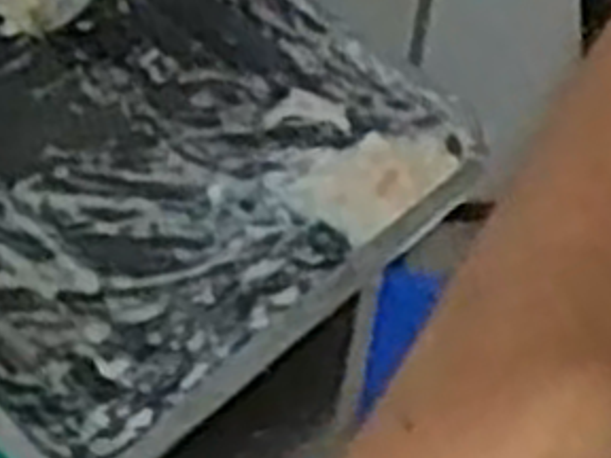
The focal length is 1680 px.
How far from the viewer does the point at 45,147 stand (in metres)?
0.829

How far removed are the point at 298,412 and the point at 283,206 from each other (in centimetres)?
11.3

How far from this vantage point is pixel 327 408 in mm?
735

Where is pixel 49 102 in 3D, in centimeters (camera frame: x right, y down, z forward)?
(-12.6, -6.2, 84.6)

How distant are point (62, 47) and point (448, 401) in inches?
21.14

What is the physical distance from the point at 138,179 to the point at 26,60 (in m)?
0.100

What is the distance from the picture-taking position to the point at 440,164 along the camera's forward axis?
760mm

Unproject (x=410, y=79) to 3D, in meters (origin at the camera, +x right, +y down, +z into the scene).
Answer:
(0.049, -0.069, 0.775)

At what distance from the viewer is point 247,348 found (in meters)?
0.733

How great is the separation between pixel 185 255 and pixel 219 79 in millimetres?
103

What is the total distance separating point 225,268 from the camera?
776mm

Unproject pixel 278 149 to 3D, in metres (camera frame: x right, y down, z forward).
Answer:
(-0.012, -0.038, 0.810)

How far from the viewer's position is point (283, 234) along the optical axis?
78.3cm

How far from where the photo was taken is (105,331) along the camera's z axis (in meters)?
0.762

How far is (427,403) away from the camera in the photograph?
1.201 feet

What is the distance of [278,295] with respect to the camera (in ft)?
2.482
